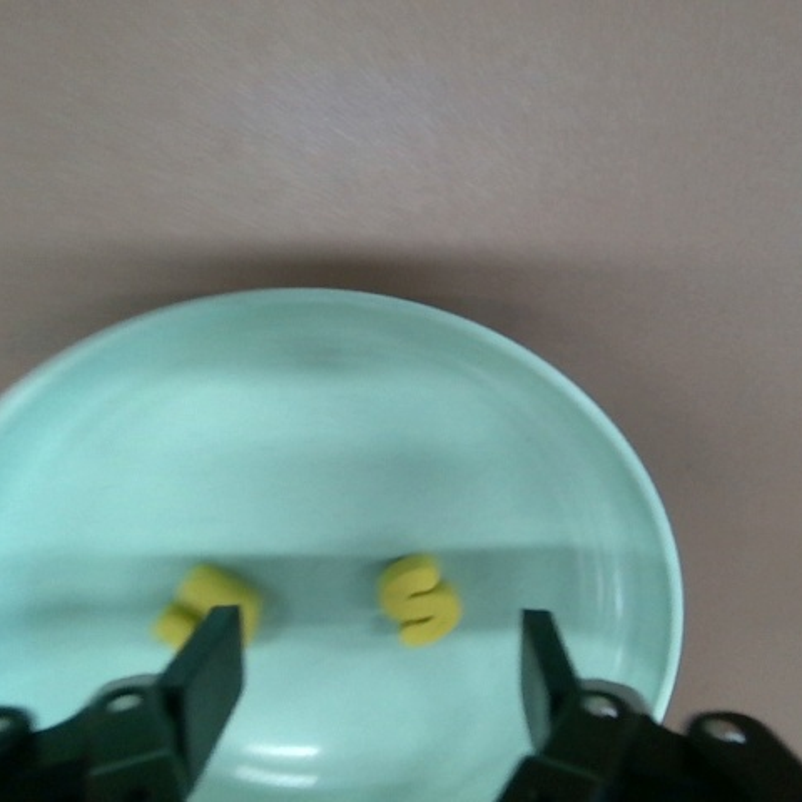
In the photo, which way is away from the green plate at <72, 435> for the gripper, vertically speaking?
[A] up
[B] down
B
is the claw on the right of the green plate at <72, 435>?
[A] Yes
[B] No
A
Say whether the green plate at <72, 435> appears up or down from the yellow letters at <420, 597> in the image.
[A] up
[B] down
A
If the robot picked up the green plate at <72, 435>, would it need to carry it left or right to reach the yellow letters at <420, 597>?
[A] right
[B] left
A
With a forward move of 0.4 inches, do the fingertips end up short of where they'd be level with the yellow letters at <420, 597>?
[A] Yes
[B] No
A
